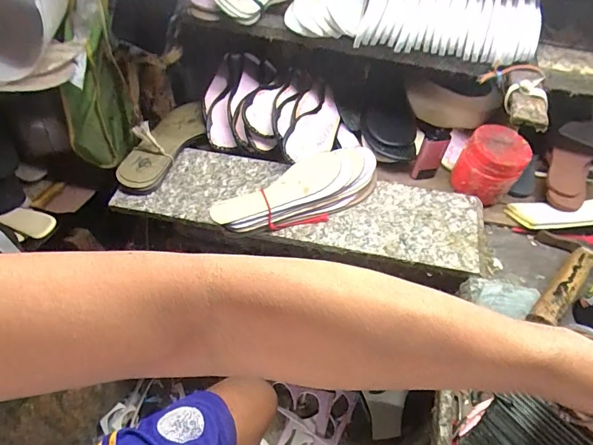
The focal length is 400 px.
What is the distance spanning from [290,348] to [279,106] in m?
0.53

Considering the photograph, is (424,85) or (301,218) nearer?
(301,218)

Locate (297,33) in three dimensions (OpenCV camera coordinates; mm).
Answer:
(2, -286, 630)

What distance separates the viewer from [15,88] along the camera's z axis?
576 mm

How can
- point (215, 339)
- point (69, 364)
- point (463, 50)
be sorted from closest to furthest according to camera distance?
1. point (69, 364)
2. point (215, 339)
3. point (463, 50)

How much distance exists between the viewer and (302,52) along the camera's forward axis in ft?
2.31

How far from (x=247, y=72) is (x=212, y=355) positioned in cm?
67.5

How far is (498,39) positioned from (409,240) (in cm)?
30.4

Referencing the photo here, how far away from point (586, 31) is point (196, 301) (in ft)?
2.49

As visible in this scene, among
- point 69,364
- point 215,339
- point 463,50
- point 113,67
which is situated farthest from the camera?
point 113,67

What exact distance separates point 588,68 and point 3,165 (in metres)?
0.92

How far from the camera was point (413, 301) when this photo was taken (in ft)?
0.77

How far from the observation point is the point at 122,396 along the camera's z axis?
3.336 ft

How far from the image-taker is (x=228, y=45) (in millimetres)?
703

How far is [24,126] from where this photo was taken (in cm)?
75.6

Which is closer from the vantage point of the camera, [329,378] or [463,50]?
[329,378]

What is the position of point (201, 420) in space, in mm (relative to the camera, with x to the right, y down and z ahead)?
(-148, 308, 614)

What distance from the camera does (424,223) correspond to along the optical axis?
0.62m

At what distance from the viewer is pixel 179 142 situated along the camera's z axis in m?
0.73

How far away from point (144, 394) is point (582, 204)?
108.2 cm

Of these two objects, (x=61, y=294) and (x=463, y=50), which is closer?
(x=61, y=294)

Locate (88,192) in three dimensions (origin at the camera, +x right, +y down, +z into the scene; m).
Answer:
(-0.420, -0.059, 0.829)

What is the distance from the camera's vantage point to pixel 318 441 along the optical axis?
0.99 meters
